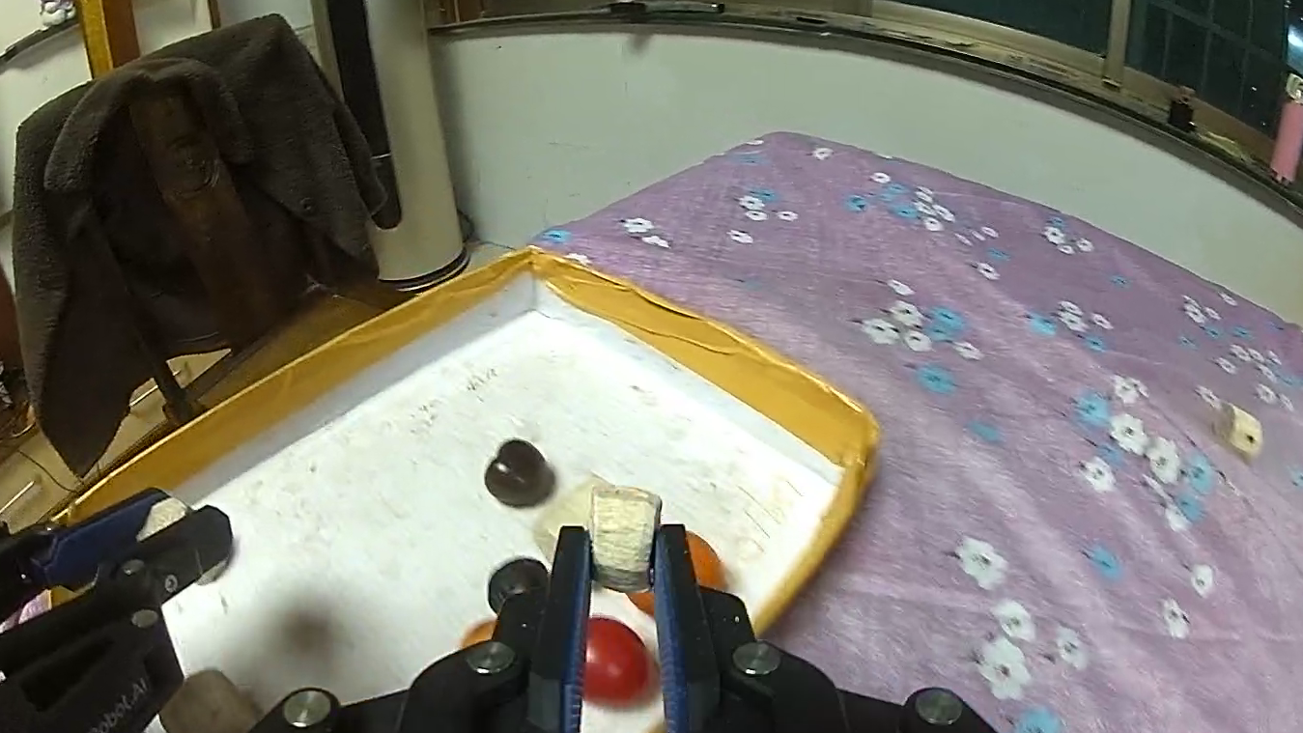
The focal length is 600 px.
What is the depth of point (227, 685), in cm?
15.1
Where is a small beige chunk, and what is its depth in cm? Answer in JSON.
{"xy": [624, 537], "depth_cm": 11.5}
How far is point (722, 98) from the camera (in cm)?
124.8
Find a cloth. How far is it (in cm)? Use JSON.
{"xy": [1059, 532], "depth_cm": 20.3}
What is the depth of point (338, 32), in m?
1.30
